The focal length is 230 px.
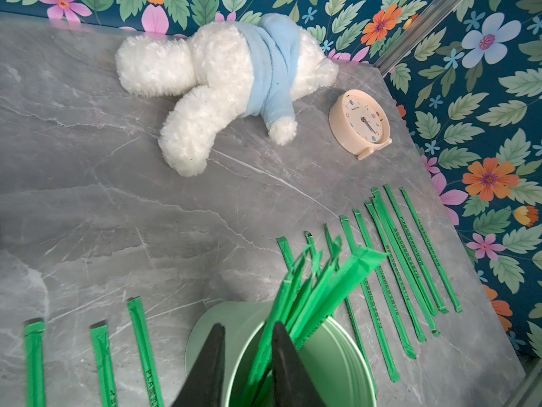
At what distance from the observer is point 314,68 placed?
1.125ft

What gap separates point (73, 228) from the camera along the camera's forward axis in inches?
8.95

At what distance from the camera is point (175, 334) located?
0.240 metres

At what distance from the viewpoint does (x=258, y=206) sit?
0.337 m

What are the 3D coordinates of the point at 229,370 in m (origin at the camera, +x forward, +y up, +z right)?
(0.118, -0.082, -0.022)

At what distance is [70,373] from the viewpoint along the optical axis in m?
0.193

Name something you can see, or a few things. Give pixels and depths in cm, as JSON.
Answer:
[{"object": "clock", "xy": [359, 123], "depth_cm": 46.8}, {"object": "plush toy", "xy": [219, 70], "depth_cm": 27.2}, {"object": "tabletop", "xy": [78, 176], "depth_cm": 24.5}]

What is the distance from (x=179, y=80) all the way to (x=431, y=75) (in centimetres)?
62.1

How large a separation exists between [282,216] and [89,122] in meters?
0.282

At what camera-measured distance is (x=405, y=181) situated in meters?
0.522

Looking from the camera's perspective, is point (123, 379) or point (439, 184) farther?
point (439, 184)

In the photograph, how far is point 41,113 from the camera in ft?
0.814

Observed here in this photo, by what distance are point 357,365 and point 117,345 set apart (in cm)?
22.0

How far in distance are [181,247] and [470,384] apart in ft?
1.686

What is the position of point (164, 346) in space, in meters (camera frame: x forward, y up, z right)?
(0.231, -0.142, -0.114)

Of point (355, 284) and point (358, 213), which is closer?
point (355, 284)

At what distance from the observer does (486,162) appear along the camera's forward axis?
55.0 cm

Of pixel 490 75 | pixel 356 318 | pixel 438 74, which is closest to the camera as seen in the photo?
pixel 356 318
